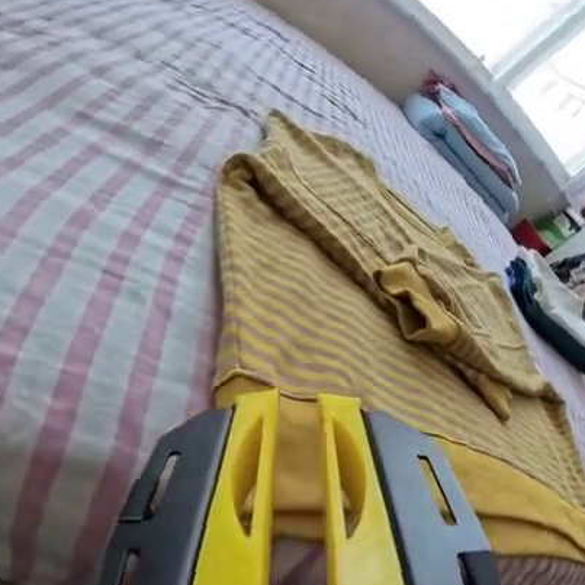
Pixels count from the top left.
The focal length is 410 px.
Of the spot at (0,356) and the spot at (558,232), the one nearer the lens is the spot at (0,356).
The camera is separated from the spot at (70,225) by 29.6 cm.
Relative to the camera, the spot at (524,74) sits at a depth of 247.6 cm.
Judging by eye, the spot at (366,214) is 69.2 cm from the camera.
From the spot at (0,356) to the spot at (366,214) it is 59.6 cm.
Comparing the spot at (527,131) and the spot at (563,489), the more distant object is the spot at (527,131).
The vector from the spot at (524,74) to the spot at (563,489) has a length of 292.5 cm.
From the spot at (527,131) to the spot at (558,232) it is 76.2 cm.
